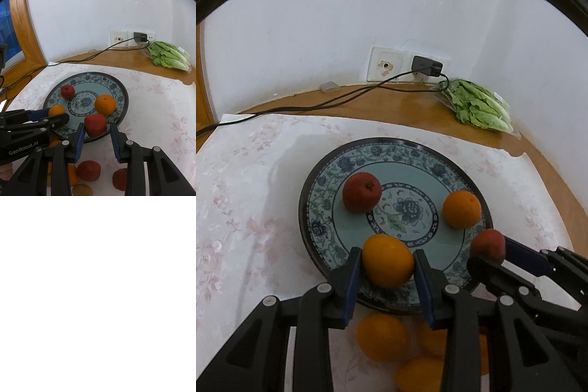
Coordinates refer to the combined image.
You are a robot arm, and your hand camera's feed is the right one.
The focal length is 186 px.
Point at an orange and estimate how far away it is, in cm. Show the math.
Pixel: (387, 261)
Edges: (362, 261), (414, 261)
Apparent size = 414 - 362 = 52 px
Real size ~ 3.1 cm
Distance = focal length * real size / apparent size = 186 * 3.1 / 52 = 11.1 cm
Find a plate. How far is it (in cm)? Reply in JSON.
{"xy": [321, 193], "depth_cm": 14.9}
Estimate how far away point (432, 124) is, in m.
0.29
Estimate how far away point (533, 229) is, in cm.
19.6
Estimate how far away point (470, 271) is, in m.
0.12
